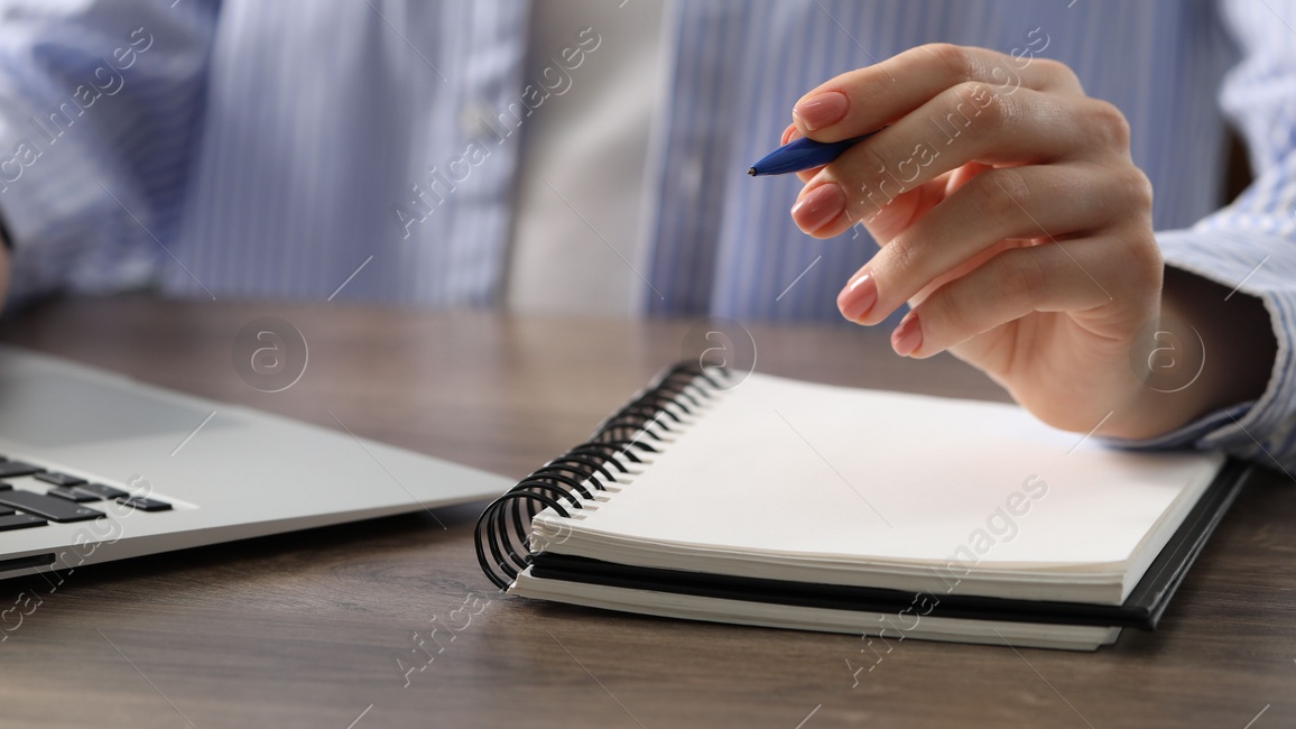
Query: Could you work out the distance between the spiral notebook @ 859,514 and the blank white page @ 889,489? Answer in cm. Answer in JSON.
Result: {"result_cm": 2.3}
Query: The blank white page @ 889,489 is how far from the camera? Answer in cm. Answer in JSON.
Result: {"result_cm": 56.9}
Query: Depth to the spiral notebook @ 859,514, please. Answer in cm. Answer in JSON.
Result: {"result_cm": 54.9}
